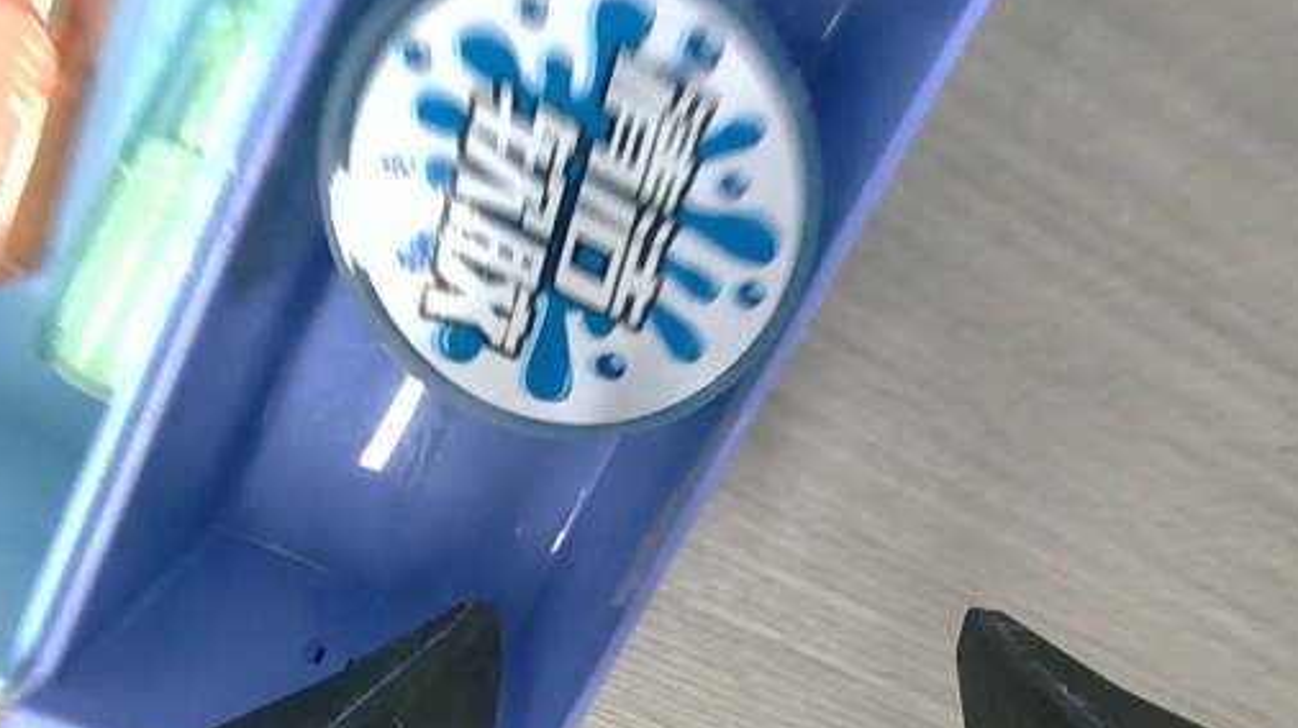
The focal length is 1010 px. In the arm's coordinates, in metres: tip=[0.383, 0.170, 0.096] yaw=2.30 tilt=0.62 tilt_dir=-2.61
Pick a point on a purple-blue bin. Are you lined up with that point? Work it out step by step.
Purple-blue bin: at (252, 557)
Where the gripper would land if lowered straight down: (681, 496)
Error right in the image ≈ -0.090 m
Error up in the image ≈ -0.008 m
Image right, in the arm's axes = (cos(yaw), sin(yaw)) = (cos(2.30), sin(2.30)) = (-0.666, 0.746)
Image up, in the arm's axes = (-sin(yaw), cos(yaw)) = (-0.746, -0.666)
Move = error right × image right + error up × image up = -0.090 × (-0.666, 0.746) + (-0.008) × (-0.746, -0.666) = (0.066, -0.062) m
Goal = tip + move = (0.383, 0.170) + (0.066, -0.062) = (0.449, 0.108) m
Length of the move = √(0.066² + (-0.062)²) = 0.091 m
Lined up (within 0.02 m)? 0.091 ≥ 0.02, so no
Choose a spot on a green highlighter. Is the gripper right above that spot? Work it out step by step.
Green highlighter: at (119, 278)
Where the gripper would land if lowered straight down: (681, 496)
Error right in the image ≈ -0.103 m
Error up in the image ≈ 0.049 m
Image right, in the arm's axes = (cos(yaw), sin(yaw)) = (cos(2.30), sin(2.30)) = (-0.666, 0.746)
Image up, in the arm's axes = (-sin(yaw), cos(yaw)) = (-0.746, -0.666)
Move = error right × image right + error up × image up = -0.103 × (-0.666, 0.746) + 0.049 × (-0.746, -0.666) = (0.032, -0.109) m
Goal = tip + move = (0.383, 0.170) + (0.032, -0.109) = (0.415, 0.061) m
Length of the move = √(0.032² + (-0.109)²) = 0.114 m
Lined up (within 0.02 m)? 0.114 ≥ 0.02, so no
